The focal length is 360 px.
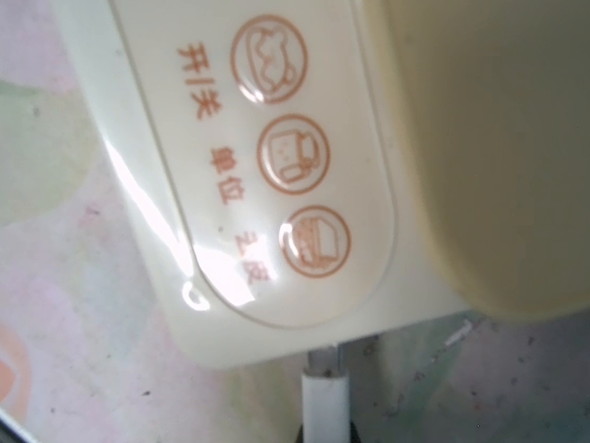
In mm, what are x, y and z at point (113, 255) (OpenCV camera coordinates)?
(-44, 8, 90)

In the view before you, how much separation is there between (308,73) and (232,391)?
76 mm

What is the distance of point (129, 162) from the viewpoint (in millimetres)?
66

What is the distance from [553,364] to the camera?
0.276 feet

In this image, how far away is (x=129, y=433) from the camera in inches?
3.91

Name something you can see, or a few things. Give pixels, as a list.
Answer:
- white charging plug (326,399)

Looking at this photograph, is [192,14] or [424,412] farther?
[424,412]

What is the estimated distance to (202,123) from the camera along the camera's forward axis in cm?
6.3

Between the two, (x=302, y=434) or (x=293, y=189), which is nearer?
(x=293, y=189)

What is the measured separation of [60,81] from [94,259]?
38mm

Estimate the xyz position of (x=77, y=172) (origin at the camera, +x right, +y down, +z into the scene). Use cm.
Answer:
(-5.0, -1.0, 8.7)

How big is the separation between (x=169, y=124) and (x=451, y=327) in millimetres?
76

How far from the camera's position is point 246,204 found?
2.52 inches

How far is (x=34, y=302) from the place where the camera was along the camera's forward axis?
9.4cm

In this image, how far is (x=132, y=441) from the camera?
100 mm

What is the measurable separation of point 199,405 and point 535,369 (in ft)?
0.29

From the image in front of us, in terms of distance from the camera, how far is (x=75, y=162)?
3.40 inches
